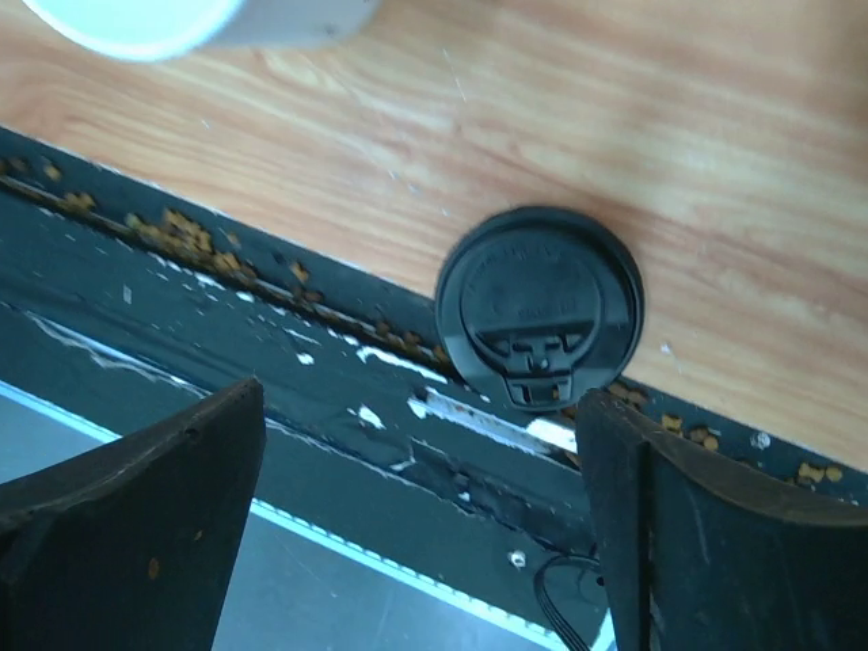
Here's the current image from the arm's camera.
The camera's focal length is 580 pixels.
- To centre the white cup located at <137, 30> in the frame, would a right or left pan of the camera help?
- left
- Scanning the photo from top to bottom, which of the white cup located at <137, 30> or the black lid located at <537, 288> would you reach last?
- the black lid
